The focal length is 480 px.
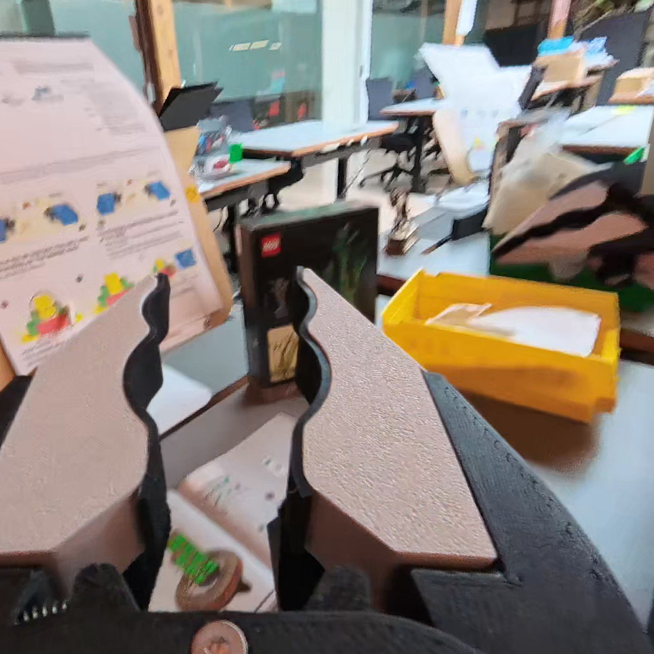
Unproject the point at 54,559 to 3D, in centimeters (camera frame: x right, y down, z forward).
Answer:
(-3.6, 3.1, 5.8)

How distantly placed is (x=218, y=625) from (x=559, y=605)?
0.135ft

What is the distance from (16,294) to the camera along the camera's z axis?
44.8 cm

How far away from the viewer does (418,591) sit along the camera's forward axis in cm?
6.3

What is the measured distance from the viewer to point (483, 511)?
74mm

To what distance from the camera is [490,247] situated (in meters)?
1.057

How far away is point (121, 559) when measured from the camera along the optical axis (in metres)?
0.070

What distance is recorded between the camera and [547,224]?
44.9cm

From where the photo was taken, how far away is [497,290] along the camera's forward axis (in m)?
0.857

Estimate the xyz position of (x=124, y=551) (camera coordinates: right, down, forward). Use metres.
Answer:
(-0.031, 0.034, 0.068)

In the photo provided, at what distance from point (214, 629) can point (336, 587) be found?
0.053 feet

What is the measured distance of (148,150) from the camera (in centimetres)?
57.5

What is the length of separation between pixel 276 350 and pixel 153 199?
26.2 cm

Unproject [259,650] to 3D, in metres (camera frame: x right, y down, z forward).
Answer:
(-0.008, 0.034, 0.051)

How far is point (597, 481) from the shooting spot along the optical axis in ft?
1.980
